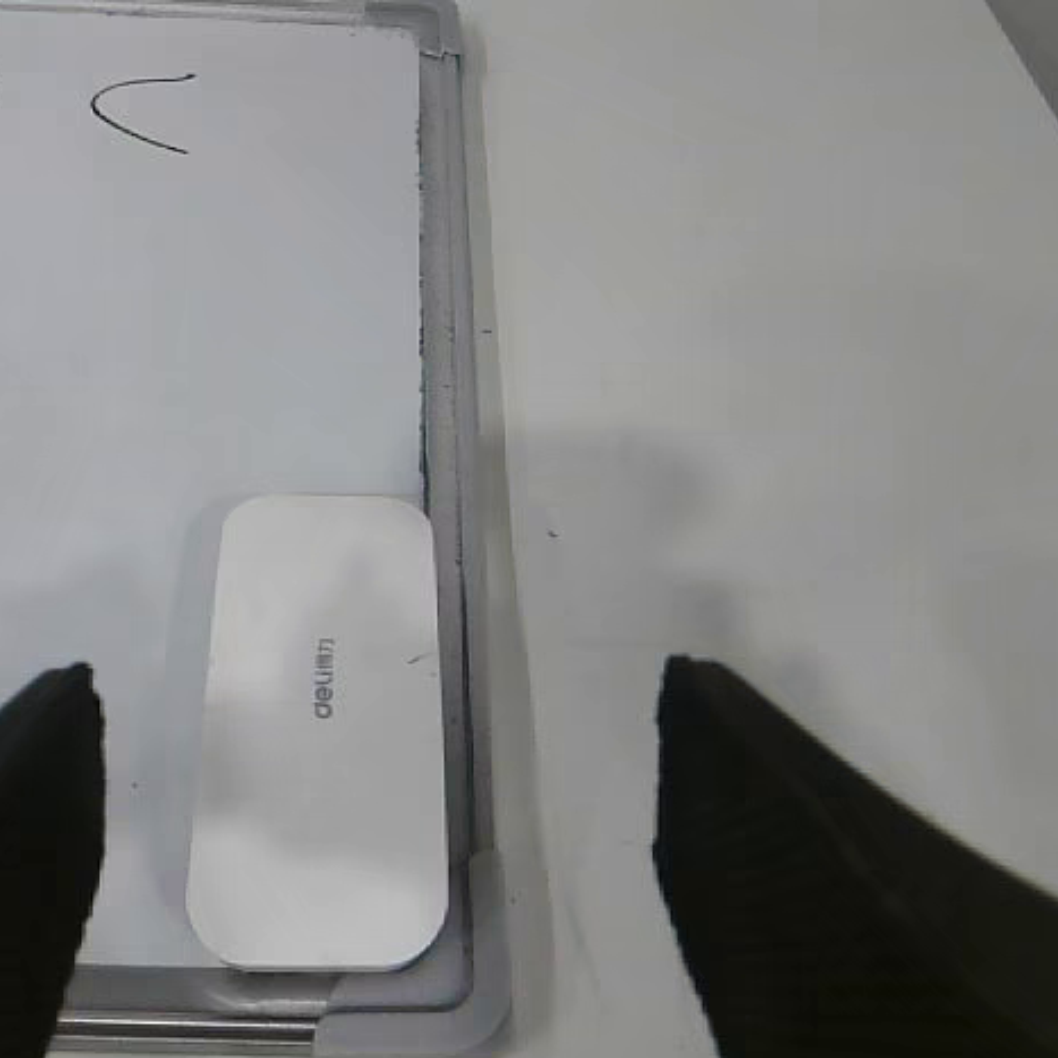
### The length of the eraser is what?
5.0 inches

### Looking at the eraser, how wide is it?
2.3 inches

